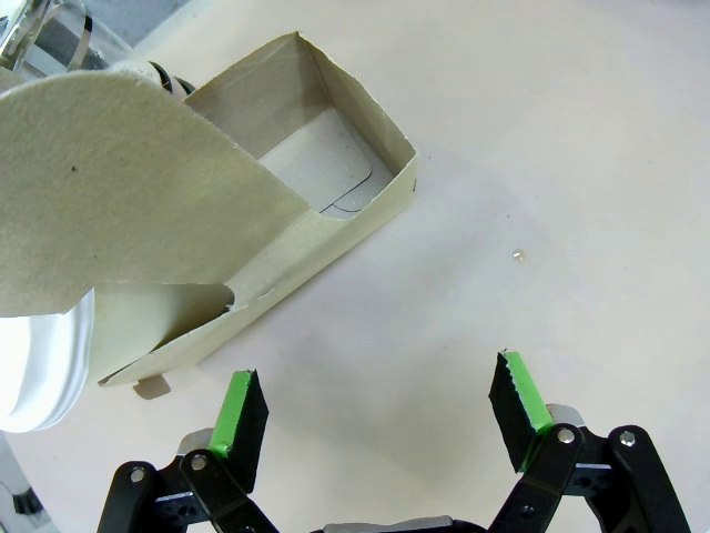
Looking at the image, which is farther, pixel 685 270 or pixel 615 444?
pixel 685 270

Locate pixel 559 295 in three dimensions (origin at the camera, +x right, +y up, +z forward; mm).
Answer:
(125, -14, 224)

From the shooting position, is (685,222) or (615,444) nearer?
(615,444)

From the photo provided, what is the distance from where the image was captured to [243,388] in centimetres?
12.1

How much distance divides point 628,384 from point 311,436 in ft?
0.690

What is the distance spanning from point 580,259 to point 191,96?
237 millimetres

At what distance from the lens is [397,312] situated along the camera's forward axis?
0.237 m

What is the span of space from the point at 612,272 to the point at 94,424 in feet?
1.313

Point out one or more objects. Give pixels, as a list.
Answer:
- carrier (333,239)

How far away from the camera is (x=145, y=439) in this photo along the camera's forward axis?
25.8 cm

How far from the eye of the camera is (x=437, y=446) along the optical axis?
22.9 cm

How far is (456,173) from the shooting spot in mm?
237

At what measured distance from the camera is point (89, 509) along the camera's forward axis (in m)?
0.265

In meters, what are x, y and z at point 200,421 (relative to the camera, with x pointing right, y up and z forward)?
(-0.107, -0.103, 0.252)

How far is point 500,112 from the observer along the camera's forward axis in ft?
0.769

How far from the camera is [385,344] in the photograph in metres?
0.237

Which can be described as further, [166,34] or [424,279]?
[166,34]

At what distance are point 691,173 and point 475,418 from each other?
0.234 m
